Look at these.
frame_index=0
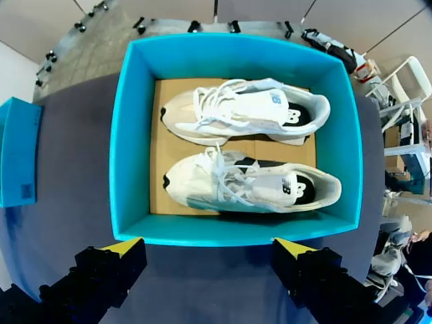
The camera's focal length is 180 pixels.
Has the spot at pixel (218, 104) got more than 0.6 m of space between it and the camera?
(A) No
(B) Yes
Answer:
(A)
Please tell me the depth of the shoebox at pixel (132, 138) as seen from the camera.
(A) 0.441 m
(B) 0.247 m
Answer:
(B)
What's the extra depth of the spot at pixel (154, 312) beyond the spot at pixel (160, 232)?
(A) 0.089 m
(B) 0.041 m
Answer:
(A)
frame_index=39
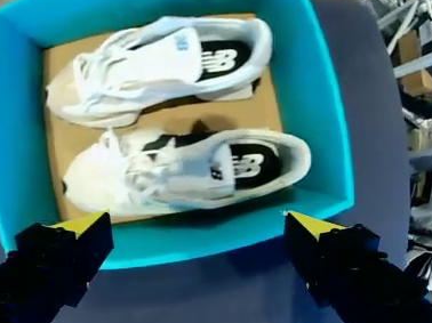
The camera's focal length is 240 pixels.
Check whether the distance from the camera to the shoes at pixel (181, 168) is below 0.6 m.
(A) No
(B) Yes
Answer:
(B)
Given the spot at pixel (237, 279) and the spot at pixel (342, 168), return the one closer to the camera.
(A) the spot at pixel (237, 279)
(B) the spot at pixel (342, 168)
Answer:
(B)
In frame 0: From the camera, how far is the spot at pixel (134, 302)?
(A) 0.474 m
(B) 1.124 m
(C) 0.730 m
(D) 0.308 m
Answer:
(D)
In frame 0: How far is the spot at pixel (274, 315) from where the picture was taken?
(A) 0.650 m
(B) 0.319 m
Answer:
(B)
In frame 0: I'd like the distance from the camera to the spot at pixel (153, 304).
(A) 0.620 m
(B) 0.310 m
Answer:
(B)
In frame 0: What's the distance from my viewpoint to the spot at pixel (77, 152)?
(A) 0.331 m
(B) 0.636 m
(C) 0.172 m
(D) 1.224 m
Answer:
(A)
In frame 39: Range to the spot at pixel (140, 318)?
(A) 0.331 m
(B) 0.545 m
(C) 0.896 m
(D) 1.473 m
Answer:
(A)
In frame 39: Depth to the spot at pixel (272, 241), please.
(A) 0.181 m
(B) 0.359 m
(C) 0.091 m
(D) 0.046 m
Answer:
(B)
